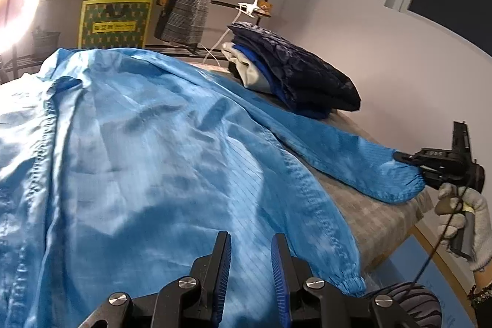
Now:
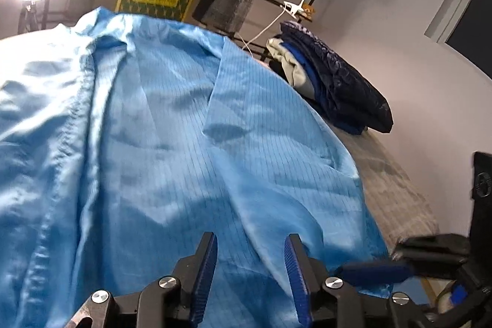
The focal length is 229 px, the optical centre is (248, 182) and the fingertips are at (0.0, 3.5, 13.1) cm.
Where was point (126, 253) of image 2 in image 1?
[81, 262]
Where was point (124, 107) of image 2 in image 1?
[80, 141]
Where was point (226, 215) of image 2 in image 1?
[167, 219]
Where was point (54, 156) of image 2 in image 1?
[27, 193]
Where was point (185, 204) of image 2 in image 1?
[129, 216]
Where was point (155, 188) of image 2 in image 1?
[105, 206]
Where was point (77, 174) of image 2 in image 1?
[42, 205]
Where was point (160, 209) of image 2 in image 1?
[109, 223]
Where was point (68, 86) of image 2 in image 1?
[35, 131]
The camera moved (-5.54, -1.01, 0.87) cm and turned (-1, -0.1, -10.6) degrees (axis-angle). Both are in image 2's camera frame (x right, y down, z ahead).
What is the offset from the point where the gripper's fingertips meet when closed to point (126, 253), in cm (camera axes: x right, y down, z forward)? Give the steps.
In image 1: (81, 262)
Lens distortion: too large to triangulate
Depth ~ 11.7 cm
Right of the camera ~ -7.3 cm
Down from the camera ~ 4.3 cm
From the fingertips = (right, down, depth) - fingertips = (-7.3, 4.3, 11.7) - (0.0, 3.5, 13.1) = (-7.3, 0.8, -1.4) cm
If I closed now, would that point be between the fingertips? no
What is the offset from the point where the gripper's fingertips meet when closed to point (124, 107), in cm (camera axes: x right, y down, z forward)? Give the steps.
In image 1: (80, 141)
Lens distortion: too large to triangulate
Depth ~ 20.2 cm
Right of the camera ~ -12.9 cm
Down from the camera ~ -7.8 cm
From the fingertips = (right, down, depth) - fingertips = (-12.9, -7.8, 20.2) - (0.0, 3.5, 13.1) = (-12.9, -11.3, 7.1) cm
If I closed now, would that point be between the fingertips? no
